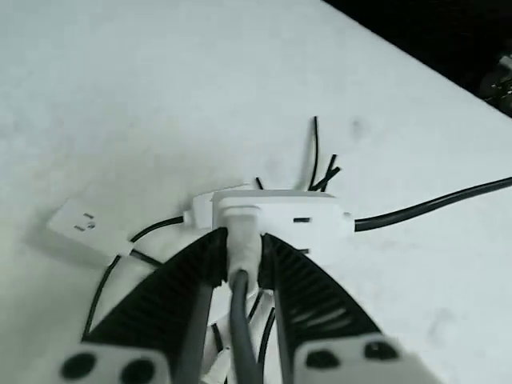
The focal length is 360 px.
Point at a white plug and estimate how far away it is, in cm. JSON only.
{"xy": [82, 224], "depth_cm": 26.5}
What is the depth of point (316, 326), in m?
0.09
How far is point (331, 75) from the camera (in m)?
0.37
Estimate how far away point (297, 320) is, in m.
0.09
